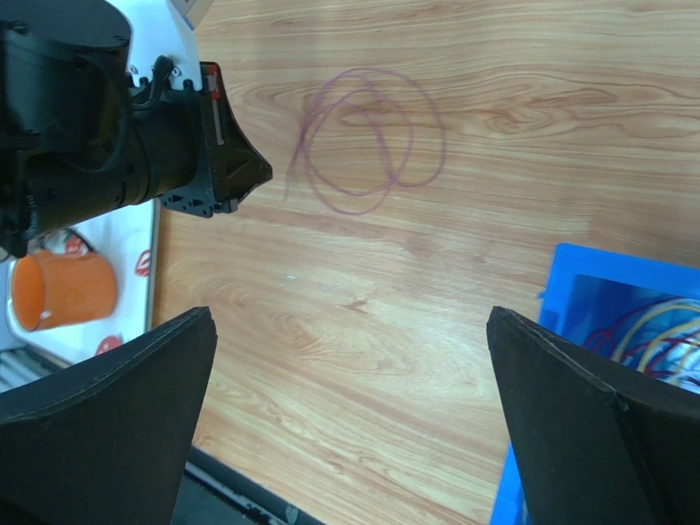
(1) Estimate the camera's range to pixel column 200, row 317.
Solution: 0.134 m
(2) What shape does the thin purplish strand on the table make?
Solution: Loose, overlapping round loops
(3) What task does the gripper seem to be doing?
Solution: It seems to be tidying cords by collecting them into the bin.
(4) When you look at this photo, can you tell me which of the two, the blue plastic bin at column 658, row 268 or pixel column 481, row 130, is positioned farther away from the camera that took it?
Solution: pixel column 481, row 130
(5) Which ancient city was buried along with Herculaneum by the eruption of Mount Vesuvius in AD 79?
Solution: The ancient Roman city of Pompeii was buried by the eruption.
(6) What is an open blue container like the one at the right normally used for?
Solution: It is used for holding and storing loose items.
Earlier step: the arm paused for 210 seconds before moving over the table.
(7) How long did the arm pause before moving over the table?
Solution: 210 seconds
